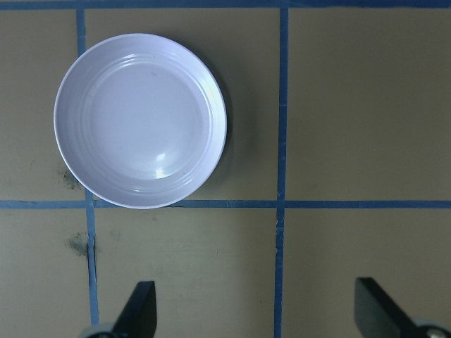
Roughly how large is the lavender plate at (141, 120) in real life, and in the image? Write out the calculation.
Real span ~ 20.0 cm
Opposite edges: (140, 34), (140, 208)
Span in pixels = 208 - 34 = 174 px
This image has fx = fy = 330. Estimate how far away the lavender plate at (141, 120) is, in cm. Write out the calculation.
Depth = focal length * real span / span in pixels = 330 * 20.0 / 174 = 37.9 cm
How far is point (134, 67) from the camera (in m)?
0.389
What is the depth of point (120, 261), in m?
0.421
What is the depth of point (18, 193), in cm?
41.4
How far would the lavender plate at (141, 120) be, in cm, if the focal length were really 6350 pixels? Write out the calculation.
Depth = focal length * real span / span in pixels = 6350 * 20.0 / 174 = 729.9 cm
